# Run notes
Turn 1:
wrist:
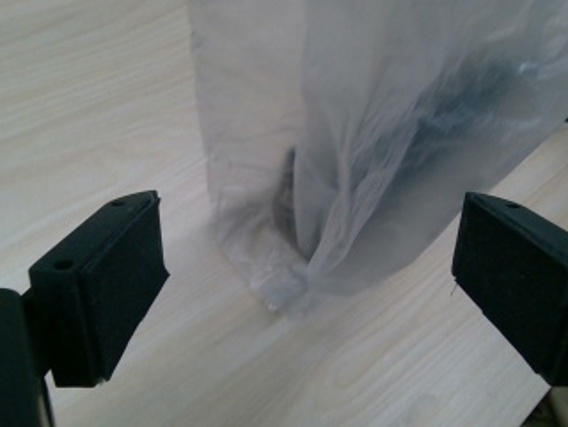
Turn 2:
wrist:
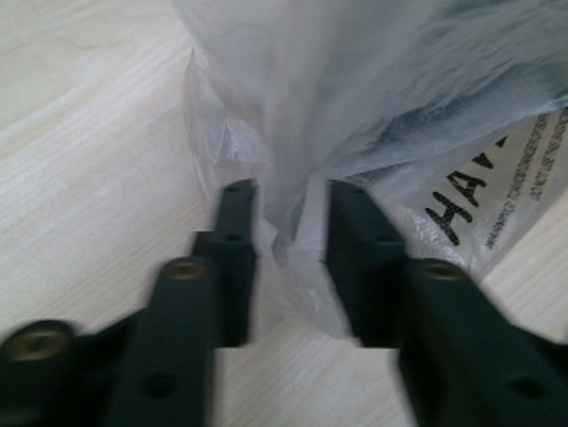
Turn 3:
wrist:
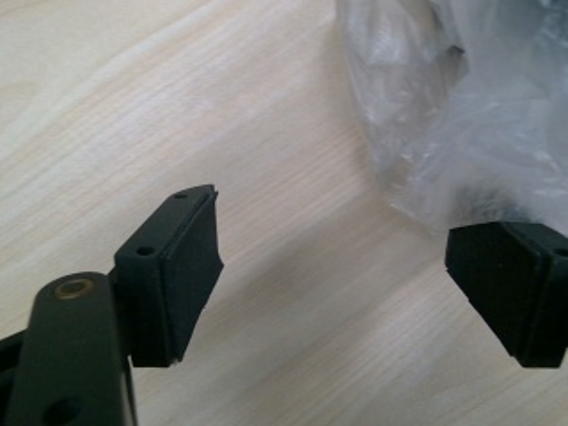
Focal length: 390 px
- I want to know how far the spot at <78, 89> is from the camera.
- About 14.1 centimetres.
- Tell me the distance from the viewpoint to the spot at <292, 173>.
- About 13.8 centimetres.
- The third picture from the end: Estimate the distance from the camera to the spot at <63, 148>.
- About 22.7 centimetres.
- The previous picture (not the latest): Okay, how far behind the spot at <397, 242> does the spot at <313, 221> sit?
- About 5.9 centimetres.
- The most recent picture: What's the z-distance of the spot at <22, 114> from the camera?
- About 14.0 centimetres.
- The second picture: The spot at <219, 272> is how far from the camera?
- About 7.9 centimetres.
